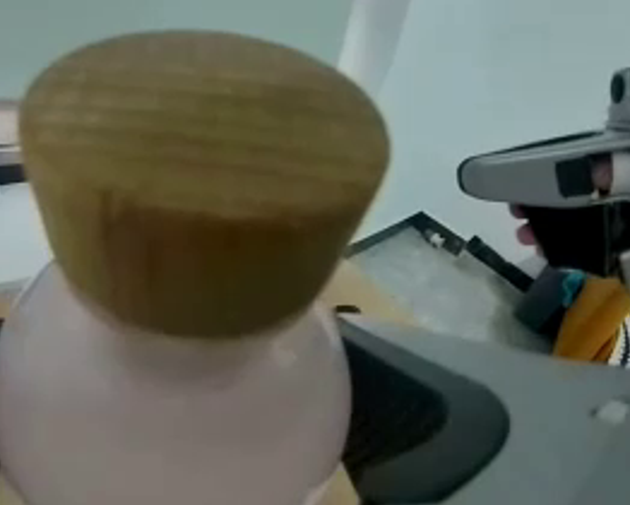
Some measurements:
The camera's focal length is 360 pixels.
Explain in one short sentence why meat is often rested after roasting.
Resting helps the meat hold on to its juices when it is cut.

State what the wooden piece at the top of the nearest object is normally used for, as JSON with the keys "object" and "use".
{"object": "wooden stopper", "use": "closing the top of a container"}

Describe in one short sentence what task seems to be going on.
A gripper seems to be reaching for or handling a pale container with a wooden top.

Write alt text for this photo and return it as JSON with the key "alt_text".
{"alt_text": "Close-up of a pale pinkish container with a wooden stopper, with grey gripper parts and a pale wall behind it."}

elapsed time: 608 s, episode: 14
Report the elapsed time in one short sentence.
The elapsed time is 608 s.

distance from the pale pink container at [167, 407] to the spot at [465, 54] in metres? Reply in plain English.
The direct distance between the pale pink container at [167, 407] and the spot at [465, 54] works out to 1.474 metres.

